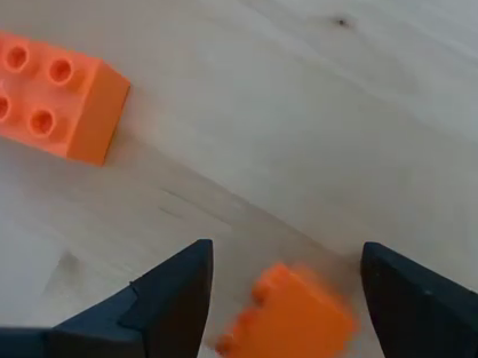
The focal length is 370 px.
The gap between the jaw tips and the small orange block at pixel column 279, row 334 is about 2.1cm.
